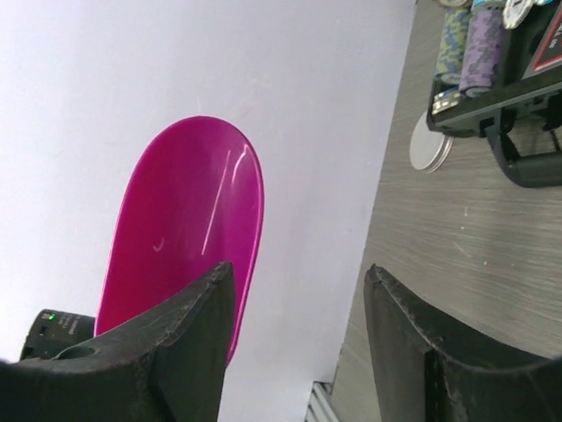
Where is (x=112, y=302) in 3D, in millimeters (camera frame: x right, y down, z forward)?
(-65, 36, 172)

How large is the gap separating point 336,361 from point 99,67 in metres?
0.62

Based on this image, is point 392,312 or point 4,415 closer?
point 4,415

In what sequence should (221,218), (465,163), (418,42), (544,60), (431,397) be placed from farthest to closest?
(418,42)
(465,163)
(544,60)
(221,218)
(431,397)

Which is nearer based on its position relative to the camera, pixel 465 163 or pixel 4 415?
pixel 4 415

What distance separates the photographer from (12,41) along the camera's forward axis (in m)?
0.63

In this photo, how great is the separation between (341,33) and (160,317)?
72.4 cm

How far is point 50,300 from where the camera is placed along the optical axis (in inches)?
26.24

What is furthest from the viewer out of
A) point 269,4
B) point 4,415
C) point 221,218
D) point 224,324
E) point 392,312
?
point 269,4

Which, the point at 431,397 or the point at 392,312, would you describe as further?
the point at 392,312

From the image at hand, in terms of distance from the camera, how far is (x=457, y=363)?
6.4cm

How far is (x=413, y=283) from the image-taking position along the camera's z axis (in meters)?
0.52

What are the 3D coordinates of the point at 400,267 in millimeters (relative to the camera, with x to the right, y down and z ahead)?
(158, 74, 561)

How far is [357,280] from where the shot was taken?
690 millimetres

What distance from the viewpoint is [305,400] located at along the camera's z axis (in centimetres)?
77.3

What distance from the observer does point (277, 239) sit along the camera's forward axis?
0.73 meters

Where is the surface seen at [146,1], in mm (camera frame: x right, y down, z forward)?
(-199, -312, 663)

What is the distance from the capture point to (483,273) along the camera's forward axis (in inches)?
15.78

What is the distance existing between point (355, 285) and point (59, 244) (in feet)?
1.52

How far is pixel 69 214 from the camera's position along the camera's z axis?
2.178 feet

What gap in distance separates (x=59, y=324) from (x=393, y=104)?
628 mm

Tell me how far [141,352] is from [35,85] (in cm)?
68.3

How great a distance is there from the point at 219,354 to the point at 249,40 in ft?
2.16
